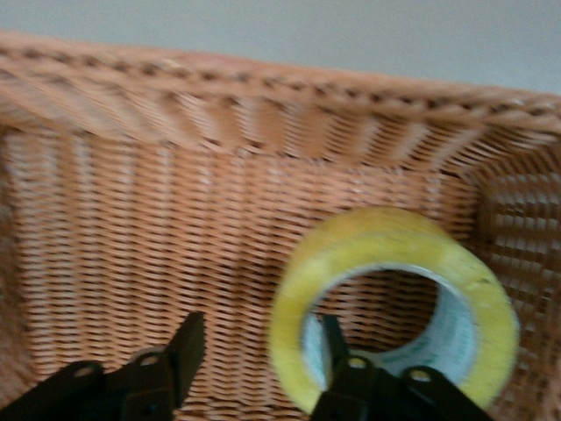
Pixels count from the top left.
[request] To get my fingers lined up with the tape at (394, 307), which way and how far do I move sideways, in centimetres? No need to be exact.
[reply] 8 cm right
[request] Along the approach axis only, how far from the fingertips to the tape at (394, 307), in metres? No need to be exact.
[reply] 0.05 m
